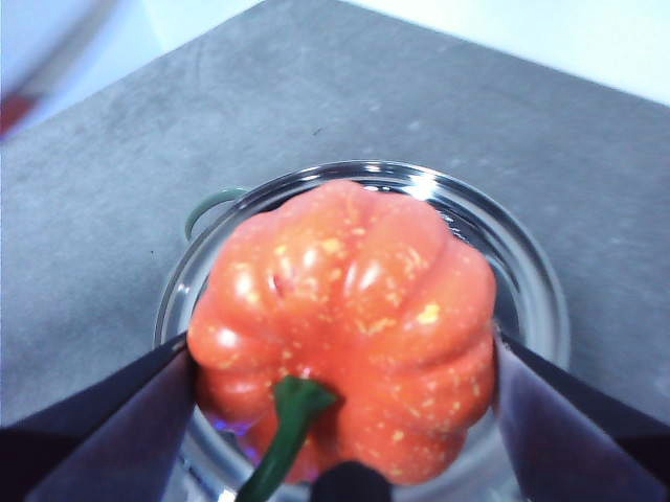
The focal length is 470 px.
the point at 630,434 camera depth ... 7.0 cm
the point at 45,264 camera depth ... 50.8 cm
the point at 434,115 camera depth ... 59.8 cm
